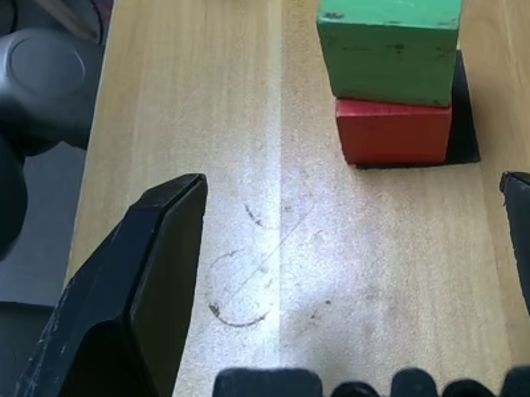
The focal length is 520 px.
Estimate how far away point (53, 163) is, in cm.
114.0
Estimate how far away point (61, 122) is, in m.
0.433
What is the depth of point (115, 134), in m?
0.244
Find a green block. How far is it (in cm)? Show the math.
Location: (388, 23)
Edges: (321, 4), (460, 17)
Span in pixels = √((460 − 321)² + (17 − 4)²) = 140 px
Physical span ≈ 3.8 cm
Distance = focal length × physical span / span in pixels = 520 × 3.8 / 140 = 14.1 cm
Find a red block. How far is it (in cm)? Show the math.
Location: (379, 132)
Edges: (338, 131), (448, 131)
Span in pixels = 448 − 338 = 110 px
Physical span ≈ 3.9 cm
Distance = focal length × physical span / span in pixels = 520 × 3.9 / 110 = 18.4 cm
